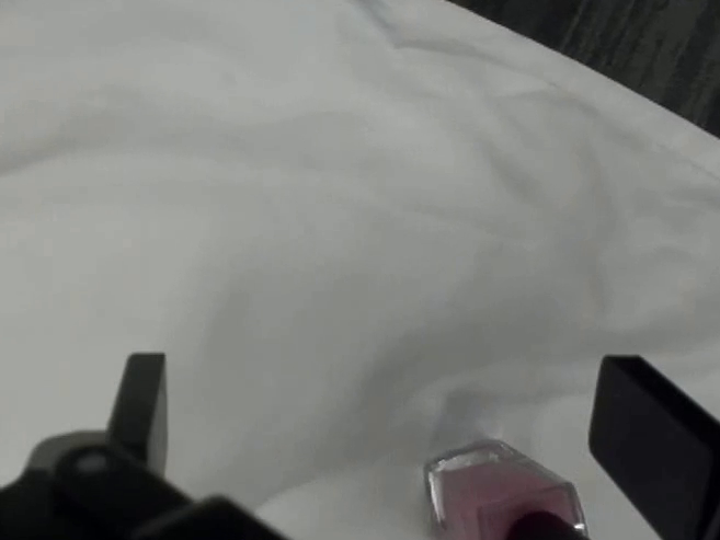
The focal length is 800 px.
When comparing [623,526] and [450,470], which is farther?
[623,526]

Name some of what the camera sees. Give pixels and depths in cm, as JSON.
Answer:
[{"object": "single pink nail polish", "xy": [483, 498], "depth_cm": 21.5}]

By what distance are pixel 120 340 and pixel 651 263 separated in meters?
0.159

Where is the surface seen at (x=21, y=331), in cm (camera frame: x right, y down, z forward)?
(-9.8, 1.8, 22.2)

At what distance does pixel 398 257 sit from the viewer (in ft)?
0.804

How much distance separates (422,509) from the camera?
0.821ft

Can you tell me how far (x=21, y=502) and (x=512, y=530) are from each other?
0.442 ft

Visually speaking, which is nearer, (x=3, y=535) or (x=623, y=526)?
(x=3, y=535)

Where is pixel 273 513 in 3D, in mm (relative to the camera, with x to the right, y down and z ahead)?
(-26, 73, 240)

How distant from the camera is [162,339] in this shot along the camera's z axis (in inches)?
9.09

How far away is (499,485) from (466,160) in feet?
0.306

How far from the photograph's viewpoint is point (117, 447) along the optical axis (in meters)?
0.115

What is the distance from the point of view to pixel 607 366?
0.542 ft

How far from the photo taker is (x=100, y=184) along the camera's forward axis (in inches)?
8.85

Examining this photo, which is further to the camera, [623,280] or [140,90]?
[623,280]

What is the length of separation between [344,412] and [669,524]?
115mm

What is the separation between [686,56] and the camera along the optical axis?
1.260 meters

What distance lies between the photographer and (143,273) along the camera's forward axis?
0.229 m
